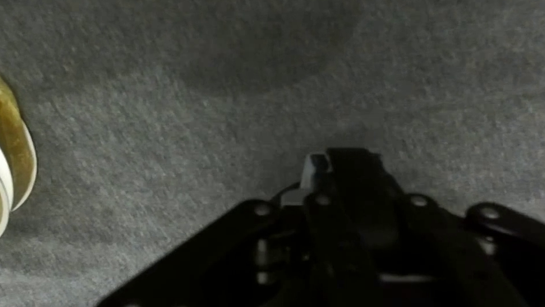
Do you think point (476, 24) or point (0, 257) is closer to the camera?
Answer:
Point (476, 24)
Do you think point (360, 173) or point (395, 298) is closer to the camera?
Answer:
Point (395, 298)
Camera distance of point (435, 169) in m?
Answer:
0.215m
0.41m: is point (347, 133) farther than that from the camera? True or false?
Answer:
False
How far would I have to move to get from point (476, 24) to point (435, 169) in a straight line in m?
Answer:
0.073m
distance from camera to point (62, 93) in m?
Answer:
0.203m
